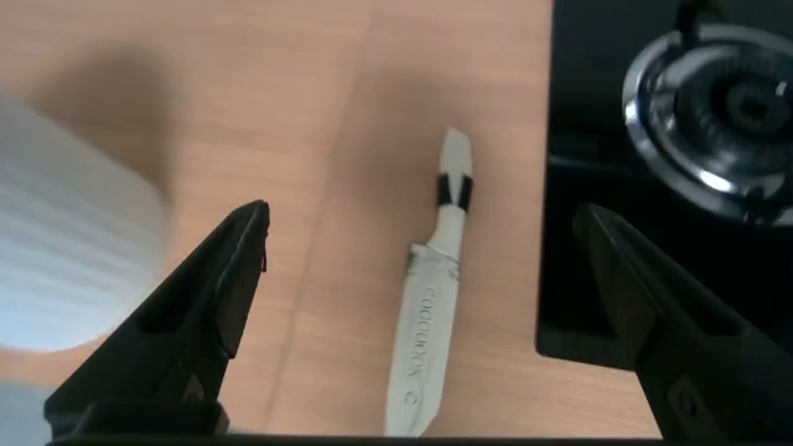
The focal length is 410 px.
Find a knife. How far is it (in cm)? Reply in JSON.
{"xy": [425, 323], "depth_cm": 32.3}
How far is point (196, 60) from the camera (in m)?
0.476
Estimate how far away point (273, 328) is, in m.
0.355
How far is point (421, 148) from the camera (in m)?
0.399
